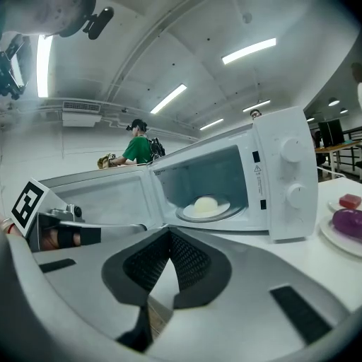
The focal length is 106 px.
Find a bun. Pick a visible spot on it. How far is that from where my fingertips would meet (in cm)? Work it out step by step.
Where the fingertips would meet: at (162, 226), depth ~ 10.7 cm
Bun: at (205, 204), depth ~ 31.3 cm
Forward = object depth - fingertip depth = 31.3 - 10.7 = 20.6 cm
Right of the fingertips ~ 12.0 cm
Down from the fingertips ~ 3.4 cm
Distance = sqrt(forward**2 + right**2 + down**2) = sqrt(20.6**2 + 12.0**2 + 3.4**2) = 24.1 cm
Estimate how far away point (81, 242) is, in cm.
7.8
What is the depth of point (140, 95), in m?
2.824
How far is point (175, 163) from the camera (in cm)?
31.0
